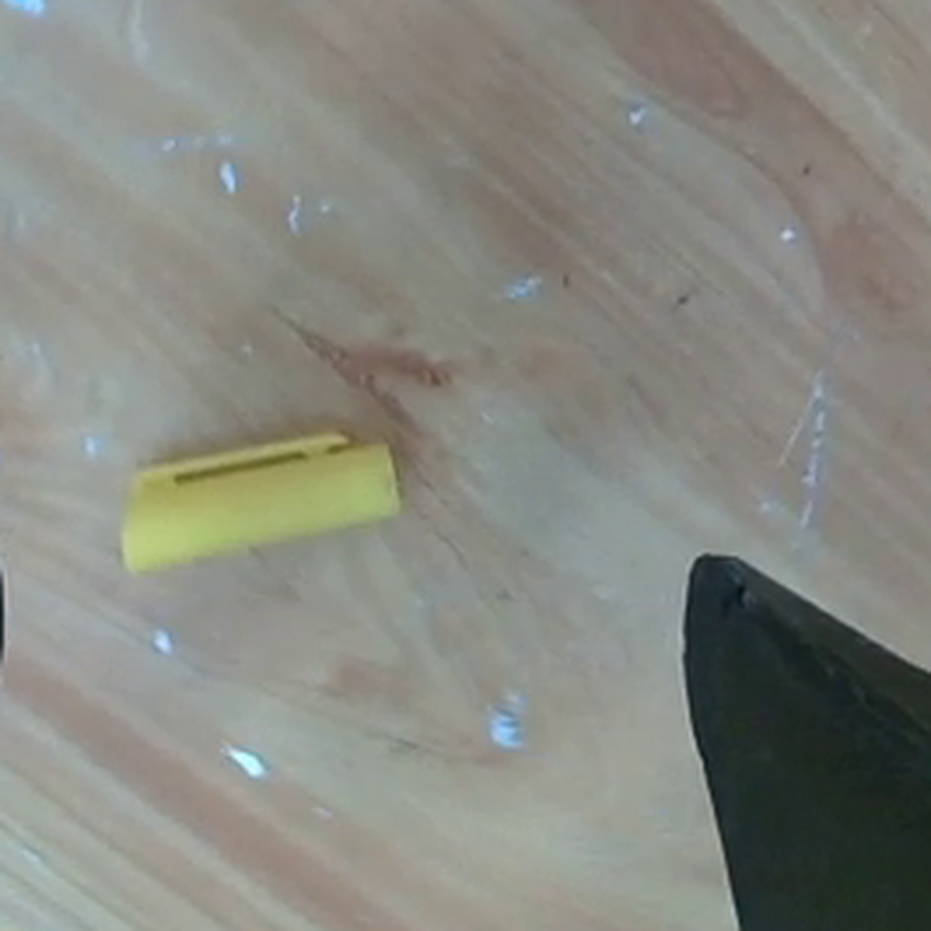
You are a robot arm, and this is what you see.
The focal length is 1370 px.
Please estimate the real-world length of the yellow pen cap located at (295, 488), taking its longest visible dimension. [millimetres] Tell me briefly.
41mm.
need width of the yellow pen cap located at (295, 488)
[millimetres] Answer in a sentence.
It measures about 14mm.
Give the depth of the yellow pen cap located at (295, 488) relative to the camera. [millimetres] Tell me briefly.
Approximately 202mm.
